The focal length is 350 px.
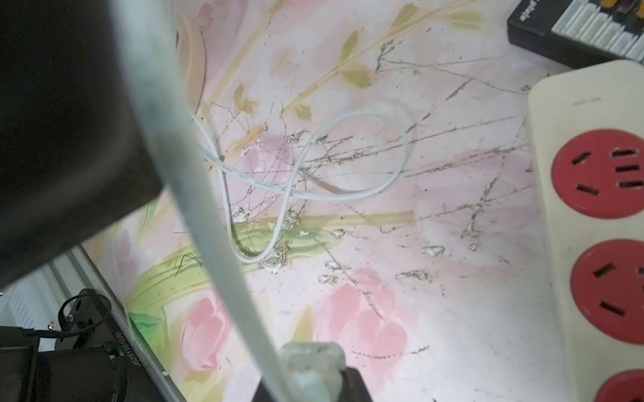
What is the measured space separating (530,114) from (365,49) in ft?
0.433

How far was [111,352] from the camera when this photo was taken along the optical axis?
1.019 ft

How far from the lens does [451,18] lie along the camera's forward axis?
0.235 m

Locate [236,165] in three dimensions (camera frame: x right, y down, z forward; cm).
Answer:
(-7.6, -3.0, 30.4)

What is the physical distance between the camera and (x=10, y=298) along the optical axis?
1.488 ft

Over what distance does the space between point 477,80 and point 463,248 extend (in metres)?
0.098

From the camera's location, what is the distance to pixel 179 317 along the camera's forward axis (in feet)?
0.982

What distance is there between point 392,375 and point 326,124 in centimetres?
16.5

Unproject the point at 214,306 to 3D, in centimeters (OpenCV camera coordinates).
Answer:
(-8.8, 7.9, 28.3)

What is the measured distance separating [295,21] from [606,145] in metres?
0.248

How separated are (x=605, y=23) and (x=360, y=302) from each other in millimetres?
191

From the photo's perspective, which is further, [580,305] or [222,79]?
[222,79]

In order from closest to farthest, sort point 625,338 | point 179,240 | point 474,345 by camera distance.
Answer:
point 625,338 < point 474,345 < point 179,240

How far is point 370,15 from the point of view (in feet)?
0.882

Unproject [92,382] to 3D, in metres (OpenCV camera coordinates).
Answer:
(-0.187, 0.137, 0.279)

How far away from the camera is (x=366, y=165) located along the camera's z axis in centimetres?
24.3

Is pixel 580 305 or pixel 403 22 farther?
pixel 403 22

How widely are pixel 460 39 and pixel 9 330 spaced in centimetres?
35.8

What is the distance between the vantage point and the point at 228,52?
0.344 m

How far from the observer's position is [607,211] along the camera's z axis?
0.495 ft

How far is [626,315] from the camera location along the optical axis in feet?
0.465

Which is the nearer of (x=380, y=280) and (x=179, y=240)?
(x=380, y=280)

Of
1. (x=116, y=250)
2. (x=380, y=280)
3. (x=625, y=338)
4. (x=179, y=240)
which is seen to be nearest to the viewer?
(x=625, y=338)
